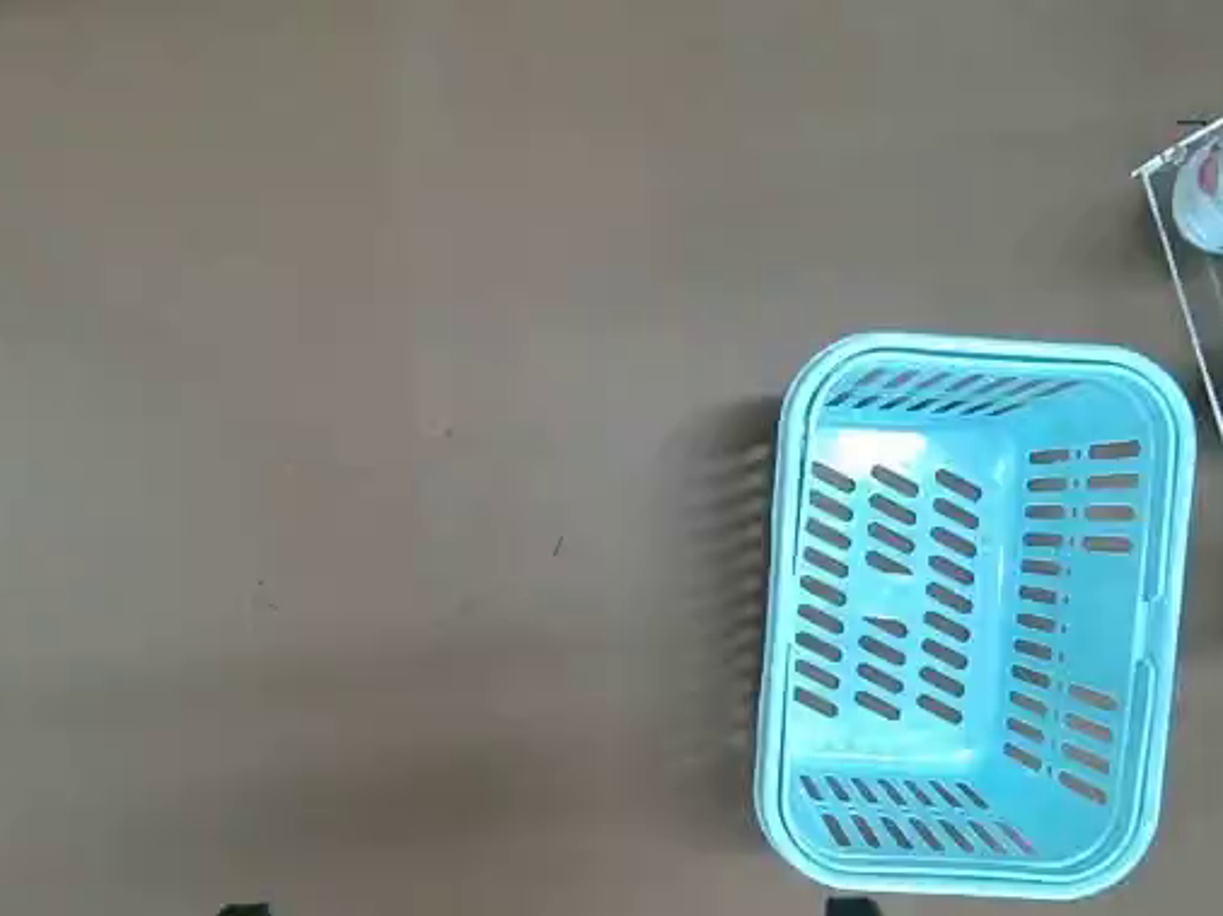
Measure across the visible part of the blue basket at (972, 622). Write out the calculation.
Actual size: about 27.2 cm
Edges: (955, 893), (981, 340)
Apparent size = sqrt((981 - 955)^2 + (893 - 340)^2) = 554 px
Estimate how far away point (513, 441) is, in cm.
59.5
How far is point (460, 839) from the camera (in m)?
0.614
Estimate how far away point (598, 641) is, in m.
0.605
